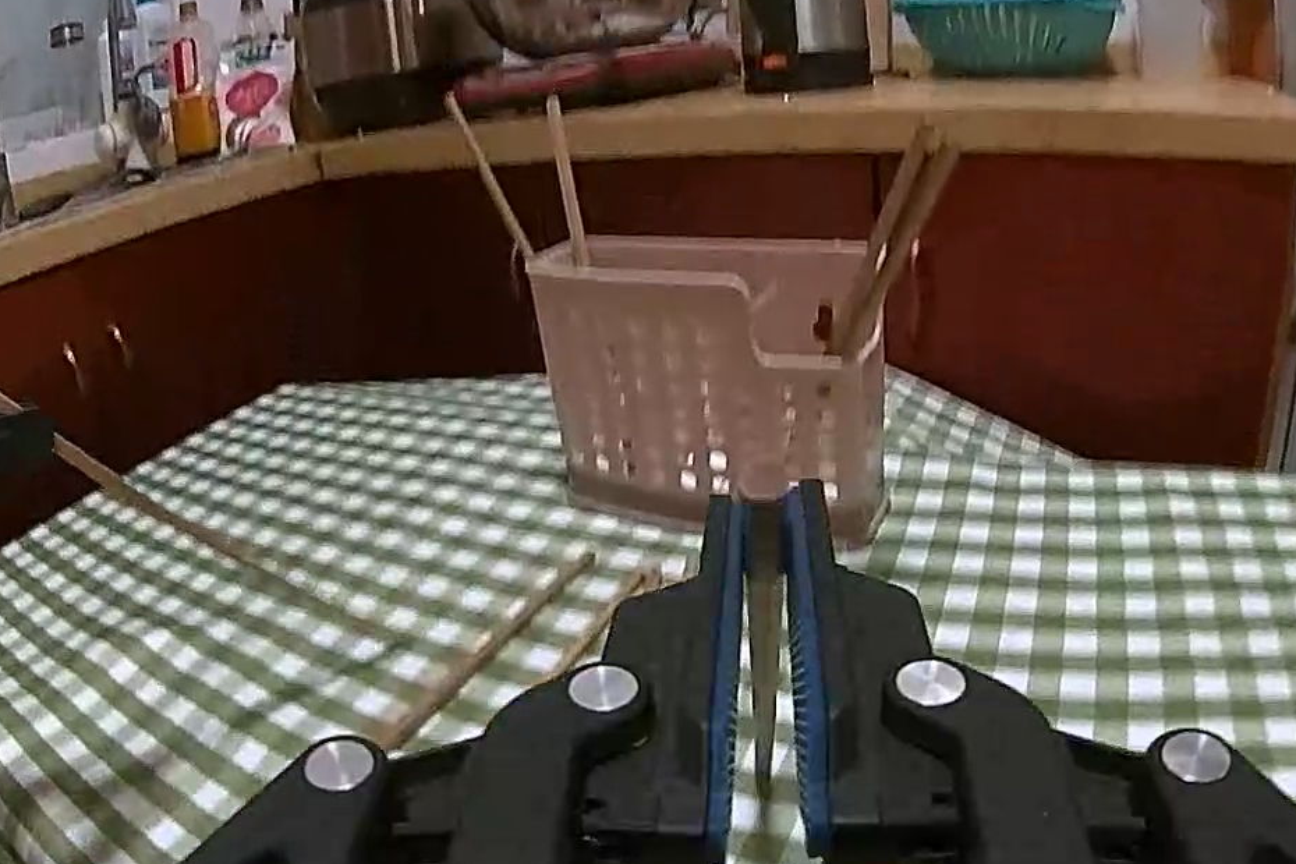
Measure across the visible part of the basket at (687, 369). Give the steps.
Real size ≈ 15.0 cm
Opposite edges: (703, 518), (709, 239)
Apparent size = √((709 − 703)² + (518 − 239)²) = 279 px
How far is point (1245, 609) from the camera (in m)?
0.333
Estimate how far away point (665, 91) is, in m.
1.029
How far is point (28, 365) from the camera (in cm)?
62.3
